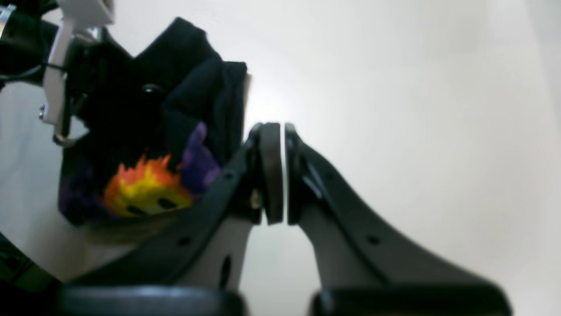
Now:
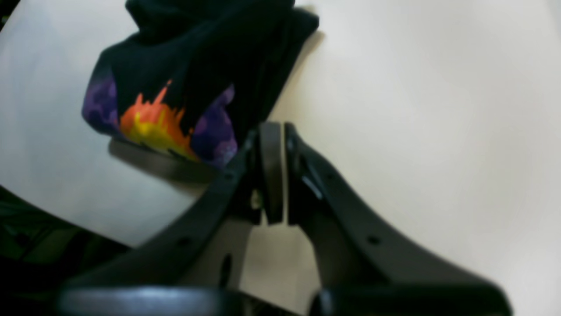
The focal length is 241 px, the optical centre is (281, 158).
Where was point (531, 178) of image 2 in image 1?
[516, 270]
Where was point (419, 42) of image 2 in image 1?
[407, 123]
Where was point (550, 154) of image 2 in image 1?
[533, 246]
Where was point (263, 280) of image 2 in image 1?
out of view
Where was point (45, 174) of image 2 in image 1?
[38, 229]
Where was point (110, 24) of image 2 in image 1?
hidden
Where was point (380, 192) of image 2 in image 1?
hidden
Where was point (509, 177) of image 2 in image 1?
[495, 268]
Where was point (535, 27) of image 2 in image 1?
[515, 117]
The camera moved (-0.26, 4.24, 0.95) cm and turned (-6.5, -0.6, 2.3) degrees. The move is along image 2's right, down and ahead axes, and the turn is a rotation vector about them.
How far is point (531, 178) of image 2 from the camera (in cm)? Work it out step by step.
Same point in image 1: (516, 270)
Lens distortion: small
Corrected for the turn = (516, 270) rotated by (6.5, 0.6, -2.3) degrees = (514, 230)
Disparity in y = 230 − 178 = 52 px
Pixels from centre = 230 − 158 = 72 px
Depth = (focal length × move down − pixels from centre × move ahead) ÷ disparity = (241 × 4.24 − 72 × 0.95) ÷ 52 = (1021.84 − 68.4) ÷ 52 = 953.44 ÷ 52 = 18.3 cm
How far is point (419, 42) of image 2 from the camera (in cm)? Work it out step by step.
Same point in image 1: (407, 123)
Lens distortion: small
Corrected for the turn = (407, 123) rotated by (6.5, 0.6, -2.3) degrees = (411, 89)
Disparity in y = 89 − 42 = 47 px
Pixels from centre = 89 − 158 = -69 px
Depth = (focal length × move down − pixels from centre × move ahead) ÷ disparity = (241 × 4.24 − (-69) × 0.95) ÷ 47 = (1021.84 − (-65.55)) ÷ 47 = 1087.39 ÷ 47 = 23.1 cm
